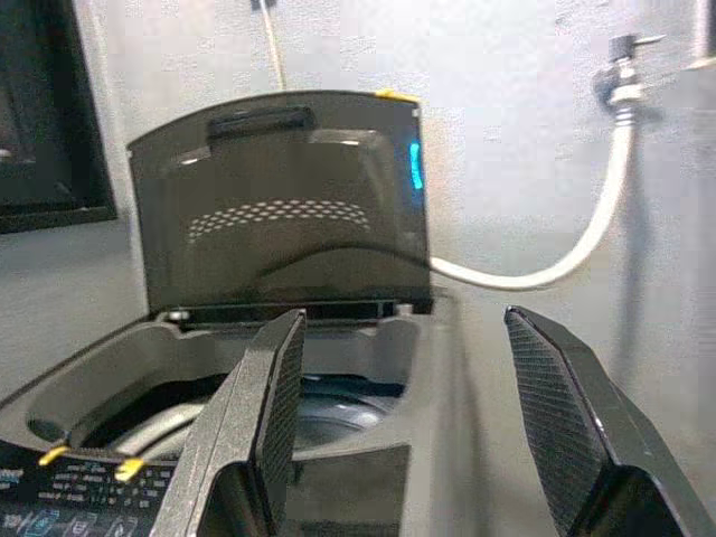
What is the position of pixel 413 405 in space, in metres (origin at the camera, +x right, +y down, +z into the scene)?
(0.042, 0.107, 0.340)

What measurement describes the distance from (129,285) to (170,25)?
0.466 m

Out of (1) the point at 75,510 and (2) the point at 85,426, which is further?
(2) the point at 85,426

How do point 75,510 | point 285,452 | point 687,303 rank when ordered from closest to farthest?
1. point 285,452
2. point 75,510
3. point 687,303

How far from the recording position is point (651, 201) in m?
0.622

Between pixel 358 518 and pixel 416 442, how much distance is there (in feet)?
0.220

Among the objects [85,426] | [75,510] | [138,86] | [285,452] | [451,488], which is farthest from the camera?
[138,86]

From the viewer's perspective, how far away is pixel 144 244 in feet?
2.168

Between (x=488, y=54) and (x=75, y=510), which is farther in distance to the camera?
(x=488, y=54)

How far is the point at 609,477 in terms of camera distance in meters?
0.067

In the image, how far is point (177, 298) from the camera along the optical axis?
0.668 meters

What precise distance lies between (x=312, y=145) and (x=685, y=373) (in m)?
0.614

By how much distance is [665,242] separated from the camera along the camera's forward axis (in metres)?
0.627

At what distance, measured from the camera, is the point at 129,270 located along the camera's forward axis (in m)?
0.836

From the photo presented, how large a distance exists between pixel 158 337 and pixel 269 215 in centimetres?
23.0

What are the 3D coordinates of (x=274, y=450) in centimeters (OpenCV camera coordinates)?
(-1.4, 3.2, 7.7)

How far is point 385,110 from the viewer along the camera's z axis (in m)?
0.555

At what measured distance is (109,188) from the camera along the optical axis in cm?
79.0

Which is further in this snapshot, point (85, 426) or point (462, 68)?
point (462, 68)

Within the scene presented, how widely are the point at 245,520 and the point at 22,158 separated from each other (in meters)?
0.810

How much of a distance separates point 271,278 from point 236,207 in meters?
0.110

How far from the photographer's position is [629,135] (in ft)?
1.990

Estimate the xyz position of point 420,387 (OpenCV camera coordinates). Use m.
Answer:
(0.050, 0.101, 0.366)
